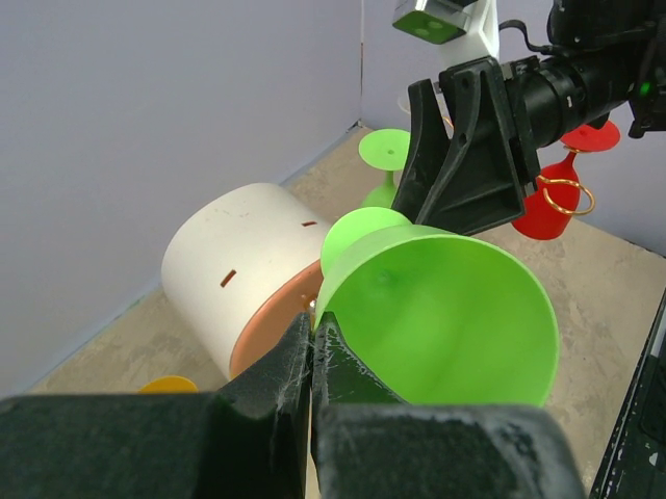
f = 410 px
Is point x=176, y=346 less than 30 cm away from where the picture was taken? No
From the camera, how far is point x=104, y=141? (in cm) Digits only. 55
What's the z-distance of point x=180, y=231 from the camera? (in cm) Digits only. 48
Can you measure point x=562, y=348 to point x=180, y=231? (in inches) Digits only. 23
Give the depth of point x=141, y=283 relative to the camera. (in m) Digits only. 0.71
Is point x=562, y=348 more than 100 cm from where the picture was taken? No
